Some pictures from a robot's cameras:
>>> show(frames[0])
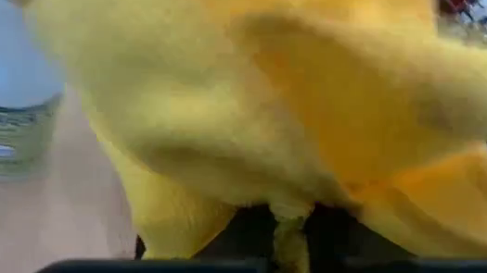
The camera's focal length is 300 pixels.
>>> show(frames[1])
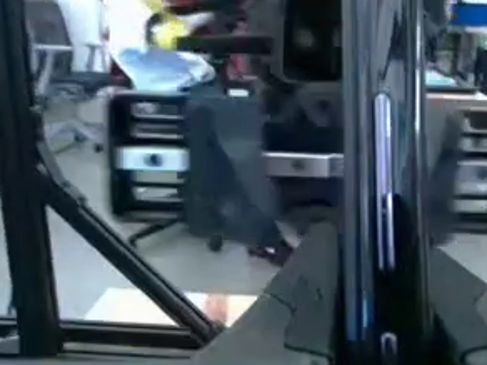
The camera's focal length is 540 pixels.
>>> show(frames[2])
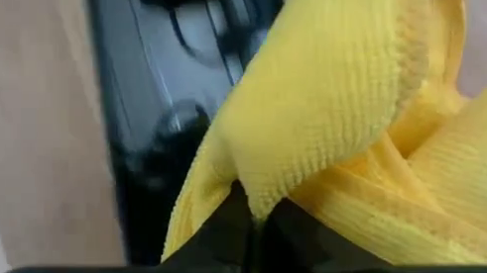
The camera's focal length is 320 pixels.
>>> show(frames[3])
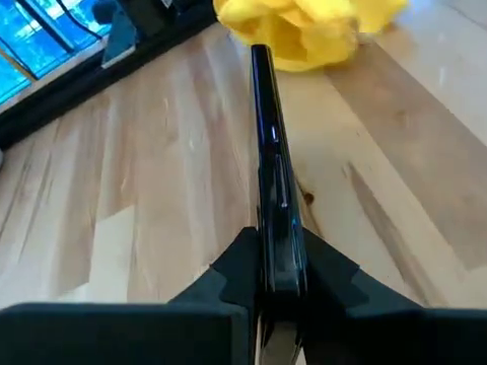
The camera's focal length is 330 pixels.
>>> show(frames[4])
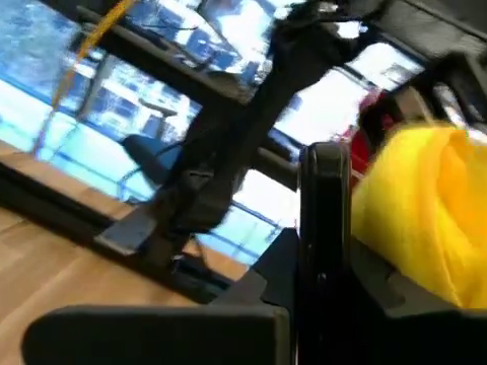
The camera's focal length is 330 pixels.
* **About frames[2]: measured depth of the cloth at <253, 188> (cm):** 8
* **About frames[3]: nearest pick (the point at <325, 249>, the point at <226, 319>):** point at <226, 319>
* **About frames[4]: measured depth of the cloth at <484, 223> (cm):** 8
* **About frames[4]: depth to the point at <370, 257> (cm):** 8
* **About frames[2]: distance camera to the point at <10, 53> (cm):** 11
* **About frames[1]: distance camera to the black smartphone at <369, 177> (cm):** 8
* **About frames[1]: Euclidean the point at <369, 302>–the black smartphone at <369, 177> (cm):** 2
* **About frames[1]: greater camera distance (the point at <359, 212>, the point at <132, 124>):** point at <132, 124>
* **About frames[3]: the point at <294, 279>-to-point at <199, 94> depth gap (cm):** 27
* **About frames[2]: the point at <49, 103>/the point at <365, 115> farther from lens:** point at <49, 103>
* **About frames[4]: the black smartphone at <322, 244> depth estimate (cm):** 7
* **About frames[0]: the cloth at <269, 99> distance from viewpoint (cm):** 7
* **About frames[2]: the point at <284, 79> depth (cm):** 8
